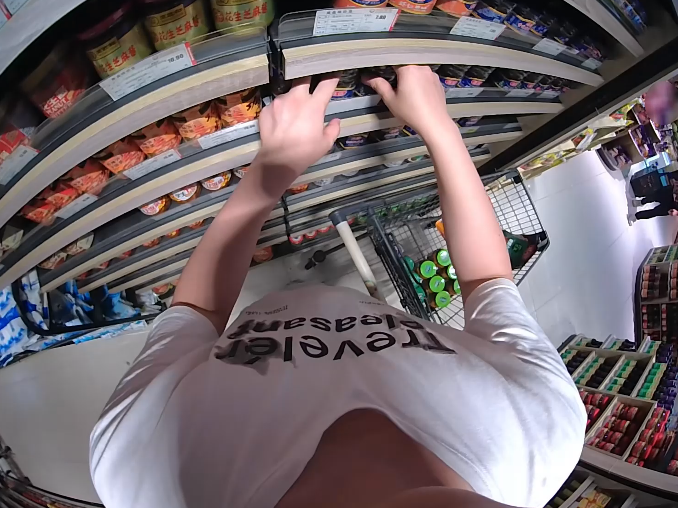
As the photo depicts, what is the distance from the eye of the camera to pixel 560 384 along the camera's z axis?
0.591 feet

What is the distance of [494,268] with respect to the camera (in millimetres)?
354

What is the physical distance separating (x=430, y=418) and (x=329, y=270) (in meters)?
1.26

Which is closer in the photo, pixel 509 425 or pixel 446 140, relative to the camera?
pixel 509 425

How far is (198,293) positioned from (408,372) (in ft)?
0.86

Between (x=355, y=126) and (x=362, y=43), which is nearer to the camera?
(x=362, y=43)

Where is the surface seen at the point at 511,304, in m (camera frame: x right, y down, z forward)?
(0.216, 0.064, 0.305)

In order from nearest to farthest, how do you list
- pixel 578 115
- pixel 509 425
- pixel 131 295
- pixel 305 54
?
pixel 509 425
pixel 305 54
pixel 578 115
pixel 131 295

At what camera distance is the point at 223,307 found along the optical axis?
368mm

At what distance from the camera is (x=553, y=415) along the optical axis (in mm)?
160

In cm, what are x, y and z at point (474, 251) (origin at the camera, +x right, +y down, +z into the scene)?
(18.5, -0.4, 35.8)

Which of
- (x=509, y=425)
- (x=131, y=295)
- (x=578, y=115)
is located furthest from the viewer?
(x=131, y=295)

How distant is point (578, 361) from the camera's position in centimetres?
130.8

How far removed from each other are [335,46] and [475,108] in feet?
1.32

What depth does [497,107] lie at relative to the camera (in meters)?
0.50

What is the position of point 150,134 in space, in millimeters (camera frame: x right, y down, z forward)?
(-249, -157, 288)

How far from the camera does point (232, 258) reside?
33.1cm

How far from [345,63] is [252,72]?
104 mm

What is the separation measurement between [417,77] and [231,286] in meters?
0.37

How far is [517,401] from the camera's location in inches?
7.21

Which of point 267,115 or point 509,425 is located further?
point 267,115

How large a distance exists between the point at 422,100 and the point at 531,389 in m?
0.35

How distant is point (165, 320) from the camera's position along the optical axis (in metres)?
0.29
